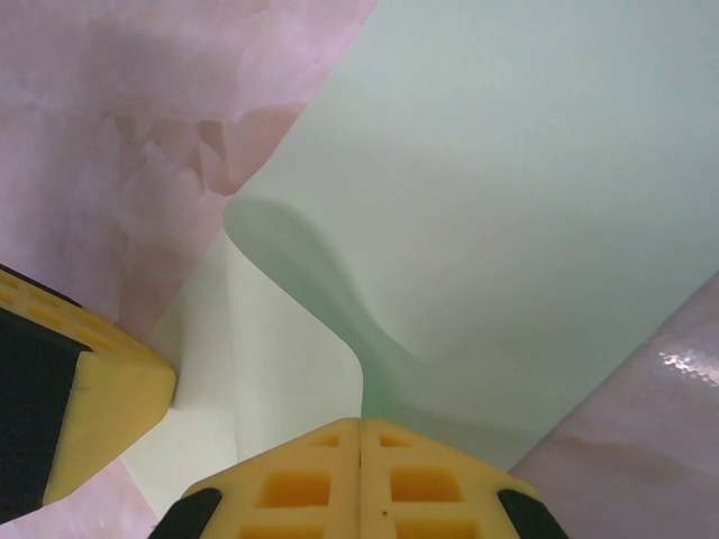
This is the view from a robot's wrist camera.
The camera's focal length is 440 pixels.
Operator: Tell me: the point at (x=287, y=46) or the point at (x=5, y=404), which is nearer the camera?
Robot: point at (x=5, y=404)
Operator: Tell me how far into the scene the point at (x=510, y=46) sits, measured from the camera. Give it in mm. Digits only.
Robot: 96
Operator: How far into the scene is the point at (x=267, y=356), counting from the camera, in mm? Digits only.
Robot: 115
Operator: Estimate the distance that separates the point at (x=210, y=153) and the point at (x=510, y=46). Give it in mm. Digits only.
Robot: 84
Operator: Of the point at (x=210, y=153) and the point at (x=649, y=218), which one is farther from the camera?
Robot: point at (x=210, y=153)
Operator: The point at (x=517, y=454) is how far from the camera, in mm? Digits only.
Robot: 93
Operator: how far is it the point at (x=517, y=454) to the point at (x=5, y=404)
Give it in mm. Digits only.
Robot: 101
